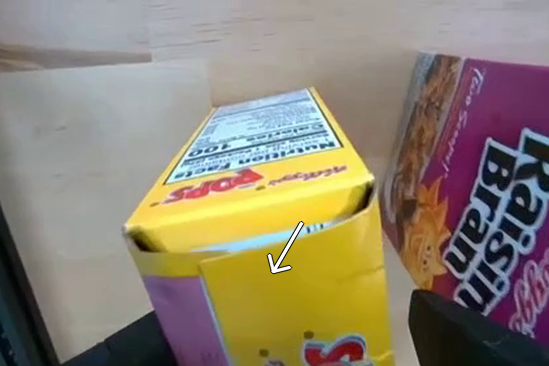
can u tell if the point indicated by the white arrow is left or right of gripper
left

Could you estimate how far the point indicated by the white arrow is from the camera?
6.7 centimeters

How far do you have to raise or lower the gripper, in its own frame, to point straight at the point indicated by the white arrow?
up by 2.7 centimeters

